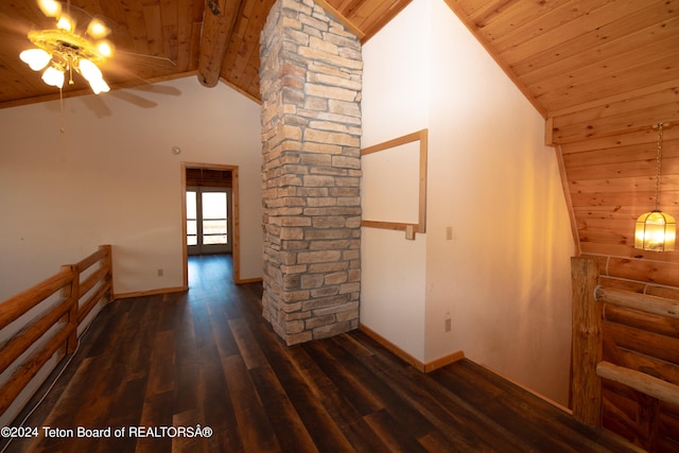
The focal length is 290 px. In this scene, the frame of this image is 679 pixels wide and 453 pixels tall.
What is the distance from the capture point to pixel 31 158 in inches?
158

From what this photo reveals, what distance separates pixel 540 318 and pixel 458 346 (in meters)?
1.55

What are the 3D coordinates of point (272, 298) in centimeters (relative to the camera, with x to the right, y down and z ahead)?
(-75, 81, 325)

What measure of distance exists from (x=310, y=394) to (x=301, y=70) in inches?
111

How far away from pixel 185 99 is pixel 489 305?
526 centimetres

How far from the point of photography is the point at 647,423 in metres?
3.17

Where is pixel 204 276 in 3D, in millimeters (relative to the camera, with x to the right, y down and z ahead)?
(-2751, 1014, 5926)

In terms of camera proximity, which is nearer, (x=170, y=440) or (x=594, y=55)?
(x=170, y=440)

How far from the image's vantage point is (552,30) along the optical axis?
7.90 feet

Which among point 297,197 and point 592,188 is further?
point 592,188

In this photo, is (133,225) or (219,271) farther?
(219,271)

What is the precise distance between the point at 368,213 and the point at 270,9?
248cm

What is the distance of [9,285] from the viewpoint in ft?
13.3

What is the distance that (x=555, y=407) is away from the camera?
1.97 meters

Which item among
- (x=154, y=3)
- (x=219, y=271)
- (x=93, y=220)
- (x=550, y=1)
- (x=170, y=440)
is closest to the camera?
(x=170, y=440)

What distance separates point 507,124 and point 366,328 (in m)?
2.55

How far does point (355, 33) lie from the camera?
3098mm

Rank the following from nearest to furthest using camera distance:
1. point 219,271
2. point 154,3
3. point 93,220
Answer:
1. point 154,3
2. point 93,220
3. point 219,271

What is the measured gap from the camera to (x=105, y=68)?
3840 mm

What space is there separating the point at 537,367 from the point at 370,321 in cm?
216

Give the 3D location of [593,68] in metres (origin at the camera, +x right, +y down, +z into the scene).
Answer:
(2.26, -1.41, 2.59)

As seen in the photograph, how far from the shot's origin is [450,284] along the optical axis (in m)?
2.53

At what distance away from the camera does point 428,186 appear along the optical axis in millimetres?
2371
